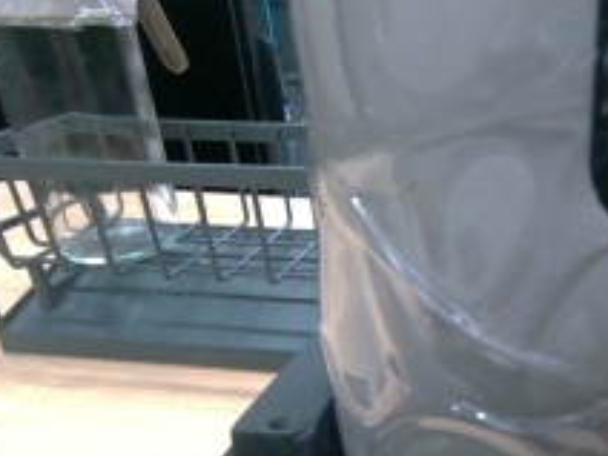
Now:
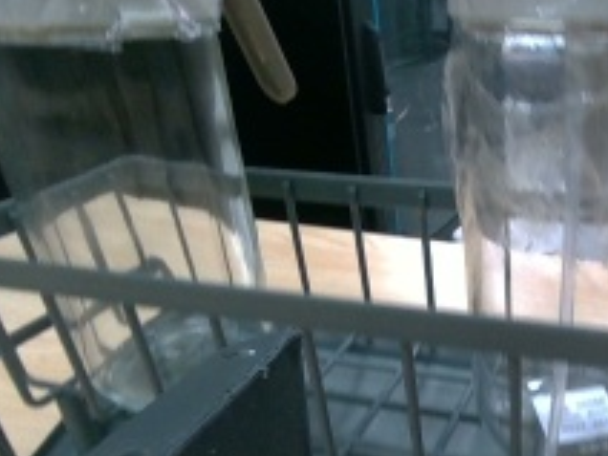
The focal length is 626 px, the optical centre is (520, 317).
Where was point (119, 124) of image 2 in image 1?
[79, 74]
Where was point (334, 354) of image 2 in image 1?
[224, 246]
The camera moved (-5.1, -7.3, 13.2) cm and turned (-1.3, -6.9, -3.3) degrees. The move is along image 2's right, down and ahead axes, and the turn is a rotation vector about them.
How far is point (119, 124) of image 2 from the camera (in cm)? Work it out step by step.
Match in image 1: (79, 74)
Lens distortion: small
Corrected for the turn = (79, 74) rotated by (1.3, 6.9, 3.3) degrees = (194, 54)
Shift in x = 194 - 119 = 75 px
Pixels from centre = 194 - 520 = -326 px
Depth = (focal length * move right - pixels from centre * move ahead) / shift = (626 * (-5.1) - (-326) * 13.2) / 75 = (-3192.6 - (-4303.2)) / 75 = 1110.6 / 75 = 14.8 cm
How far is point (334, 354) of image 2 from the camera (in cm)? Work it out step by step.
Match in image 1: (224, 246)
Lens distortion: small
Corrected for the turn = (224, 246) rotated by (1.3, 6.9, 3.3) degrees = (316, 221)
Shift in y = 221 - 354 = -133 px
Pixels from centre = 221 - 317 = -96 px
Depth = (focal length * move down - pixels from centre * move ahead) / shift = (626 * (-7.3) - (-96) * 13.2) / (-133) = (-4569.8 - (-1267.2)) / (-133) = -3302.6 / (-133) = 24.8 cm
